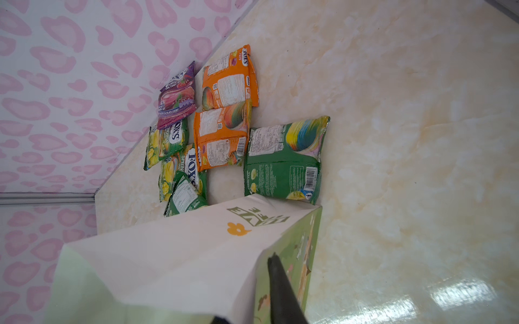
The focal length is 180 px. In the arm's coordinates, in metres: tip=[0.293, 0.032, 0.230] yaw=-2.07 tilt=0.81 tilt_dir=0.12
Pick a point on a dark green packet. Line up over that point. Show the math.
Dark green packet: pixel (282, 170)
Where the gripper would land: (333, 220)
Offset right in the picture ≈ -0.065 m
Offset up in the picture ≈ 0.072 m
Picture right, in the arm's axes = (cos(yaw), sin(yaw)) = (cos(-2.07), sin(-2.07)) = (-0.479, -0.878)
Picture up, in the arm's axes = (-sin(yaw), cos(yaw)) = (0.878, -0.479)
Move = offset right × picture right + offset up × picture up = -0.065 × (-0.479, -0.878) + 0.072 × (0.878, -0.479) = (0.094, 0.023) m
Goal = tip + move = (0.293, 0.032) + (0.094, 0.023) = (0.387, 0.055) m
Length of the move = √(0.094² + 0.023²) = 0.097 m
Lined up already (within 0.02 m)? 0.097 ≥ 0.02, so no
